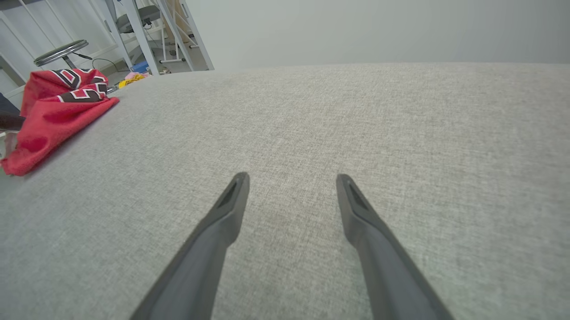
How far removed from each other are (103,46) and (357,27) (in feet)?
10.306

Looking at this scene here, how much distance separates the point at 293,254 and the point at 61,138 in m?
0.321

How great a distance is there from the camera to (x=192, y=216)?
0.428 feet

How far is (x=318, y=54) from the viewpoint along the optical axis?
0.531 meters

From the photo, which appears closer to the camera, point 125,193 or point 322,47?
point 125,193

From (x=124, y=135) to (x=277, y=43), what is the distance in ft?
1.483

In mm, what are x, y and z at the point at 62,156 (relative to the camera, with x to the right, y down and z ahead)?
(-263, -2, 249)

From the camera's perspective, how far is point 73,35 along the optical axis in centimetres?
220.0

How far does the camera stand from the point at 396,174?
11.8 centimetres

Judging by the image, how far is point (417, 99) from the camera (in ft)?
0.548

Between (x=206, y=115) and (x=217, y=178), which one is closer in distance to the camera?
(x=217, y=178)

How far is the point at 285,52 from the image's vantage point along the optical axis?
56.9 centimetres

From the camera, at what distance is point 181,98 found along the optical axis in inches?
11.19

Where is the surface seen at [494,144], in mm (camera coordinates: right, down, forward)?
(118, -8, 119)

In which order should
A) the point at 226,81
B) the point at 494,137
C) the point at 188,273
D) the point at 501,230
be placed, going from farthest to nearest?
the point at 226,81, the point at 494,137, the point at 501,230, the point at 188,273

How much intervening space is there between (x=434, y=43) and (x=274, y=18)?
0.350 m

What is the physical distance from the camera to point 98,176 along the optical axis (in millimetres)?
192

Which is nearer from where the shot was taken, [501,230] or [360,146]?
[501,230]

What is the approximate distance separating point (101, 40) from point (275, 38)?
2952 mm

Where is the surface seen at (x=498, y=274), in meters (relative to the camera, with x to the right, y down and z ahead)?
(0.079, 0.043, 0.076)

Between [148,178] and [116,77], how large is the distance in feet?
9.342

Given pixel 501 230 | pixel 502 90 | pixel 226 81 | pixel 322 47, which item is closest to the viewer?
pixel 501 230

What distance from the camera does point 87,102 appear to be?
0.995ft
